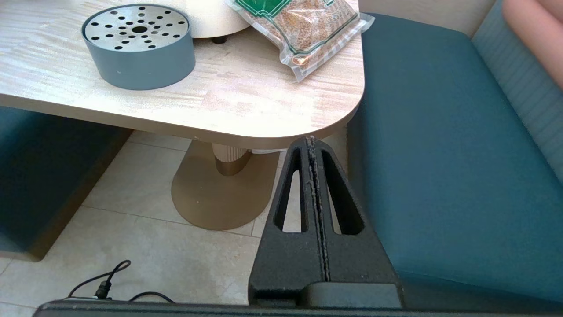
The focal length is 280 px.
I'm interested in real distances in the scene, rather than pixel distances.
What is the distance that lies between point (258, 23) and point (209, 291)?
0.795m

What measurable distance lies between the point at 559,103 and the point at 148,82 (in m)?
1.148

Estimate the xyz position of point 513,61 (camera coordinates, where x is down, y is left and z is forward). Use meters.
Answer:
(-0.366, -0.870, 1.031)

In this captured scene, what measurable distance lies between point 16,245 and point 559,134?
63.57 inches

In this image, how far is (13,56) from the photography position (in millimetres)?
360

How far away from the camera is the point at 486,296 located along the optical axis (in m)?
0.577

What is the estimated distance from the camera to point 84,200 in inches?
39.33

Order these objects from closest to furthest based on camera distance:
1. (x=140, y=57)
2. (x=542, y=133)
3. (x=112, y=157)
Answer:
(x=140, y=57) < (x=542, y=133) < (x=112, y=157)

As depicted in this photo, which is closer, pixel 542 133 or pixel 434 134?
pixel 434 134

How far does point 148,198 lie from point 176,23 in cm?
83.2

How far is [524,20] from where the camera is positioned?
95.7 centimetres

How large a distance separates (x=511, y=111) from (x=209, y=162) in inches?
44.06

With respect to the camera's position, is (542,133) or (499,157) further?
(542,133)

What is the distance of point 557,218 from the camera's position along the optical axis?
66.7cm

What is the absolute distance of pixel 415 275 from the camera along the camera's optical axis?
0.566 meters

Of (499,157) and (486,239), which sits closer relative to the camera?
(486,239)

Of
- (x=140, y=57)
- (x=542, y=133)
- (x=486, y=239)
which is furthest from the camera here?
(x=542, y=133)

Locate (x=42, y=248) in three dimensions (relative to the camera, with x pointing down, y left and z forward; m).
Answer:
(0.270, 0.733, 0.851)

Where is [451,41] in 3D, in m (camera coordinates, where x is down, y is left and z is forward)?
(-0.503, -0.719, 1.174)

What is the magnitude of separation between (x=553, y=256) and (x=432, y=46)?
0.853 metres

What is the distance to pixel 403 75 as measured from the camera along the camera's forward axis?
38.63 inches

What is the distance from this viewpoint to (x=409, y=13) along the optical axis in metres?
1.289

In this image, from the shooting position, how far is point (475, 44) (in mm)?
1256
